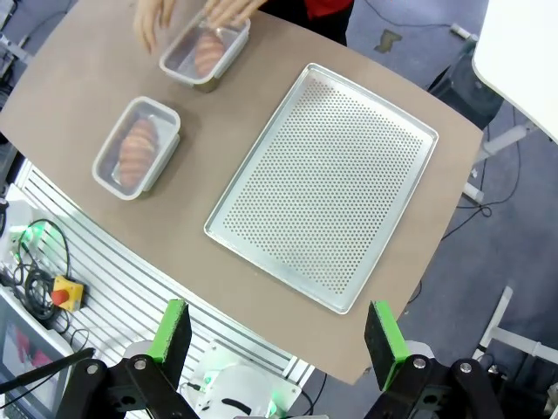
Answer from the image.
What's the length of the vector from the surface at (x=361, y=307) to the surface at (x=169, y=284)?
44.9 centimeters

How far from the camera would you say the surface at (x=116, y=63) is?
63.7 centimeters

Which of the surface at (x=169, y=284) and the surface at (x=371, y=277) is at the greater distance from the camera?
the surface at (x=169, y=284)

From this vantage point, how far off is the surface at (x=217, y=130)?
60.4 centimeters

